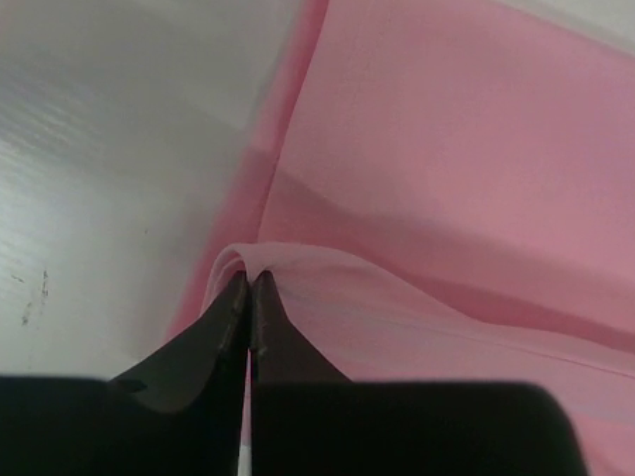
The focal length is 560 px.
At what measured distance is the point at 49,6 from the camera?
13.6 centimetres

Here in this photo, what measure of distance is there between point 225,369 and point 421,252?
4.73 inches

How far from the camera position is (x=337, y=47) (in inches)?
6.33

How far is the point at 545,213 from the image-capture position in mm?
202

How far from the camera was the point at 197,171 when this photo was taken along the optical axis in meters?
0.163

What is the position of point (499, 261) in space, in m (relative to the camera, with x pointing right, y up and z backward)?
(0.065, -0.008, -0.203)

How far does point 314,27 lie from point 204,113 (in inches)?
1.57

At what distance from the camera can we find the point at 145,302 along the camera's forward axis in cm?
17.4

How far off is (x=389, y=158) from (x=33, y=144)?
10.6 cm

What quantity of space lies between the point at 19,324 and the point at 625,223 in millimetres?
215

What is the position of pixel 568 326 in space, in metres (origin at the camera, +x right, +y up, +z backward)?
(0.097, -0.034, -0.223)

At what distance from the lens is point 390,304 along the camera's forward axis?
19.5cm

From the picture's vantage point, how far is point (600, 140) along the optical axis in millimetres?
197

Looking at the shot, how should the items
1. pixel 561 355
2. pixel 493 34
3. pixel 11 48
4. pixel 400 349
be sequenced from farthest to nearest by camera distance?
1. pixel 561 355
2. pixel 400 349
3. pixel 493 34
4. pixel 11 48

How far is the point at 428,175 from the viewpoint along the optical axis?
0.602ft

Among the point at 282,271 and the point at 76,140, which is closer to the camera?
the point at 76,140

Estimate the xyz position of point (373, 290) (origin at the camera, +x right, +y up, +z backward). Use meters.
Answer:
(0.019, -0.018, -0.191)

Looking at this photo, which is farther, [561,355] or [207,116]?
[561,355]

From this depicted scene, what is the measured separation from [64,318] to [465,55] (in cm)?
15.0

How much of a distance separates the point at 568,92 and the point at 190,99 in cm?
12.3

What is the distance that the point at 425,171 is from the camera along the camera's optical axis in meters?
0.183

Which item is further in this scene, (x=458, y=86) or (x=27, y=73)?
(x=458, y=86)

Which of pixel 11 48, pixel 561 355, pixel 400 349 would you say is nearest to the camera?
pixel 11 48
